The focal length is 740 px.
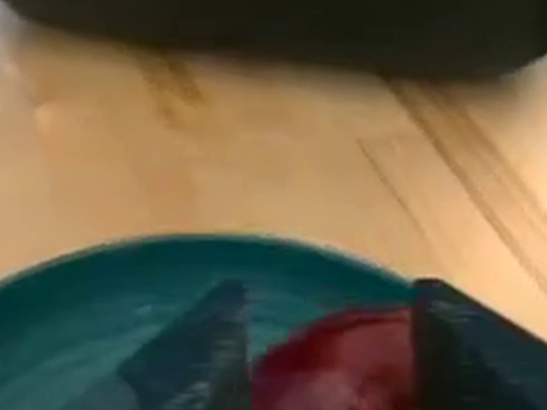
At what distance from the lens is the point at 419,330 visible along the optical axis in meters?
0.102

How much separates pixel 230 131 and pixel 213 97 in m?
0.021

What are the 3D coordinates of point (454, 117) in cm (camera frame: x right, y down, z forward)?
(7.3, -3.5, 30.1)

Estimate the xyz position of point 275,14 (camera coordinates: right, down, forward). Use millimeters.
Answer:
(1, -73, 284)

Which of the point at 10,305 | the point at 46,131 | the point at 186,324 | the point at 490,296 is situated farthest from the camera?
the point at 46,131

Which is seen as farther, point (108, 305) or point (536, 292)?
point (536, 292)

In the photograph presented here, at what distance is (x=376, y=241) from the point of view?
0.838 feet

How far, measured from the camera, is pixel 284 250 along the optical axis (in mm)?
210

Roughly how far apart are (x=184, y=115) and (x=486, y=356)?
22.6 centimetres

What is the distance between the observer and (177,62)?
0.313 metres

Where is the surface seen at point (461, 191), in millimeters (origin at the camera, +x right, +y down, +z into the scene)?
(69, -5, 274)

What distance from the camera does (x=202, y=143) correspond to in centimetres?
28.2

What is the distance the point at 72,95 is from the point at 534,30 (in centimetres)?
18.3

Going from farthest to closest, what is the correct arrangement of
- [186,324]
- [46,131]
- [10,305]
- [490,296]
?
[46,131] > [490,296] > [10,305] > [186,324]

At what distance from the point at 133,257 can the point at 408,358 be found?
104mm

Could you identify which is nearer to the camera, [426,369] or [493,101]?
[426,369]

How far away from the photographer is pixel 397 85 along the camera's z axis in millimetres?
312

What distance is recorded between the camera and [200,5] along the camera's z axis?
0.285 meters

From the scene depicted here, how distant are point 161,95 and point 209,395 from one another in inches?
9.43

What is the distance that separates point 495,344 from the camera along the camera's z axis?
3.25 inches

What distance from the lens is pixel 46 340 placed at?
19.6 cm

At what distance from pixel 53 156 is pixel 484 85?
0.179 meters

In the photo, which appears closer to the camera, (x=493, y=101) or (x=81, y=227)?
(x=81, y=227)
